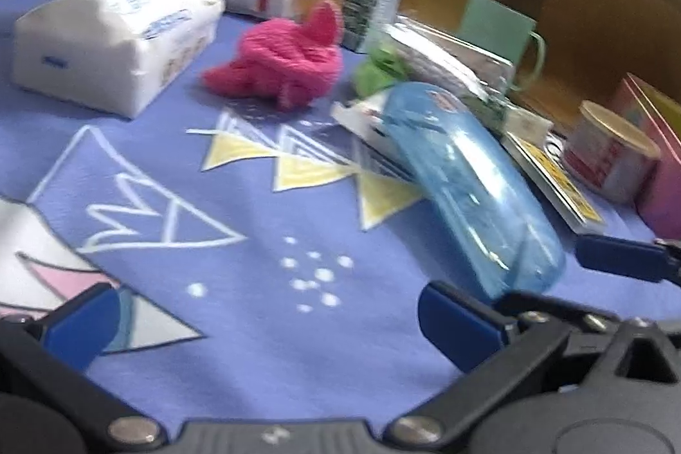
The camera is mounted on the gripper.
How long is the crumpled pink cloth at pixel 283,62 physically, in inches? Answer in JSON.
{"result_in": 4}
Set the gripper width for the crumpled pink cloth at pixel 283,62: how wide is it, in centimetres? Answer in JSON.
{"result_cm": 6}
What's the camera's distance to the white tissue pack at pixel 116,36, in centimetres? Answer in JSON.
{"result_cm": 23}
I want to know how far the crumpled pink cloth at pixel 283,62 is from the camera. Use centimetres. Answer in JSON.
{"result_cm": 28}
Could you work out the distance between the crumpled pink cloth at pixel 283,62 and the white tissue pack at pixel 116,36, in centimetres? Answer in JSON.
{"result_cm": 10}
